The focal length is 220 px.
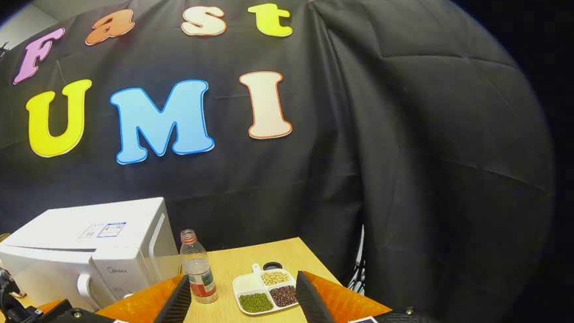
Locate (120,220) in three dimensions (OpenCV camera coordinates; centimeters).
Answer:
(-32.6, 12.4, 30.5)

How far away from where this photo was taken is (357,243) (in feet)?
2.64

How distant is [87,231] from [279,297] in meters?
0.44

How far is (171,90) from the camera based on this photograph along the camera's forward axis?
1.972 ft

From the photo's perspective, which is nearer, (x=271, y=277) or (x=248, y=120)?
(x=271, y=277)

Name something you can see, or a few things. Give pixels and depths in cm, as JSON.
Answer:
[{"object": "plate", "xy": [265, 290], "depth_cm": 39.9}, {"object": "microwave", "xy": [82, 241], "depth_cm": 19.8}, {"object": "small plastic bottle", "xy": [199, 270], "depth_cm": 33.6}]

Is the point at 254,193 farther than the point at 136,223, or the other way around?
the point at 254,193

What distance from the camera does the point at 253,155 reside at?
28.09 inches

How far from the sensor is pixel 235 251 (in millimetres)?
588

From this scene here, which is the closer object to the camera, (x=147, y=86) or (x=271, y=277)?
(x=271, y=277)

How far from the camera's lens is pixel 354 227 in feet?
2.56

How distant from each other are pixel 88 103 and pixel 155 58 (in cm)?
30.5

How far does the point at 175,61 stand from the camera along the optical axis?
602 mm

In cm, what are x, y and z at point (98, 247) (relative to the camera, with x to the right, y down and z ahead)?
(-27.9, 14.1, 19.5)

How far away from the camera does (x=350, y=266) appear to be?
2.695 feet

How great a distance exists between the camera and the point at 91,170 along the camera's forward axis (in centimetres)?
47.6

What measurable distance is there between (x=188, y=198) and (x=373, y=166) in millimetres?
637

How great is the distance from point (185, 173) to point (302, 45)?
0.76 meters
